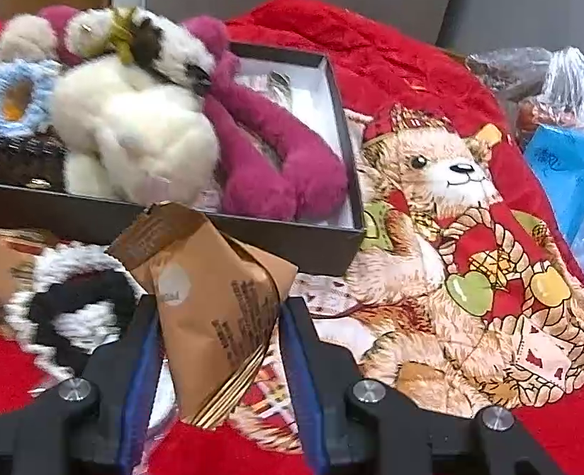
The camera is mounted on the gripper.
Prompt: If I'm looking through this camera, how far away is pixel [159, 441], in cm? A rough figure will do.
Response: 17 centimeters

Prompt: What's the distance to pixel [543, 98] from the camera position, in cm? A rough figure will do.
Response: 43 centimeters

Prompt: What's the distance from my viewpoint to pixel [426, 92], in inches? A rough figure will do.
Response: 17 inches

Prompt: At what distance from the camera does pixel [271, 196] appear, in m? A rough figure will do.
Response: 0.23 meters

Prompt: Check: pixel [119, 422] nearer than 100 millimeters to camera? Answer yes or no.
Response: Yes

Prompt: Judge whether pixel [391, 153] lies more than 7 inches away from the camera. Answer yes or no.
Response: Yes

